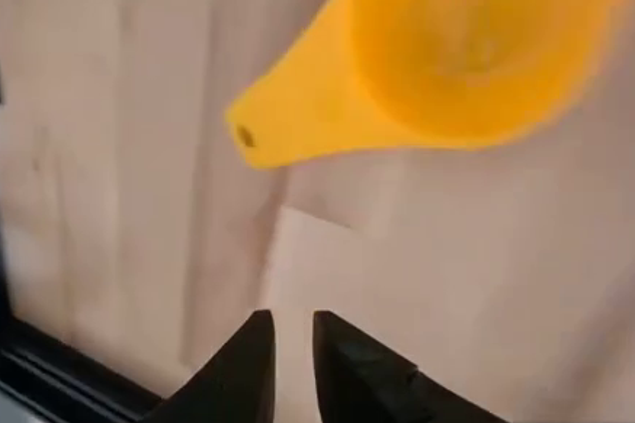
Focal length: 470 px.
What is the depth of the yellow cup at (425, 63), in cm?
14.2
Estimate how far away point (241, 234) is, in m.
0.227
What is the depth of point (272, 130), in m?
0.178
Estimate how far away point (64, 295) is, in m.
0.317
